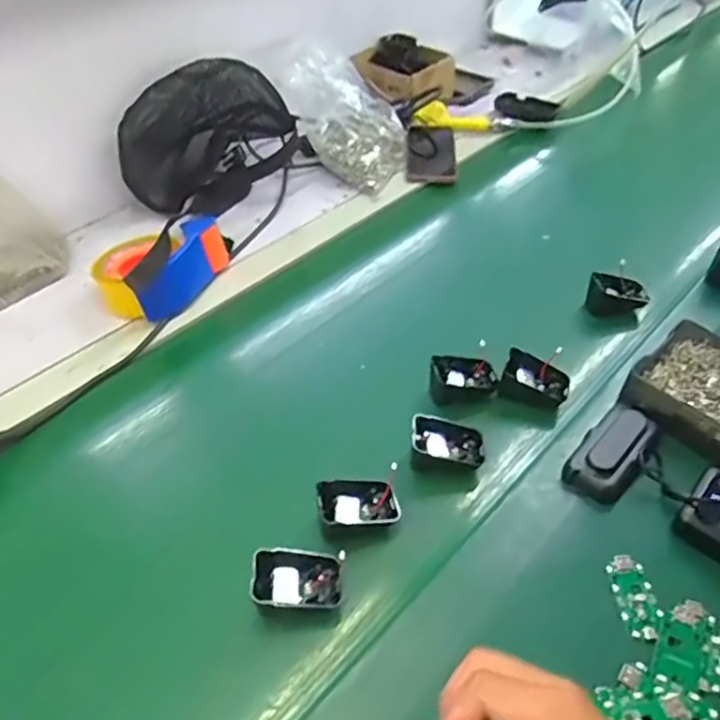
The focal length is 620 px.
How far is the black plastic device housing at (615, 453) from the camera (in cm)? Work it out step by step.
Edge pixels: (643, 413), (582, 493)
Real size ≈ 9.3 cm
Size in the image = √((643 - 582)² + (493 - 413)²) = 101 px
Distance = focal length · real size / size in the image = 620 · 9.3 / 101 = 57.1 cm
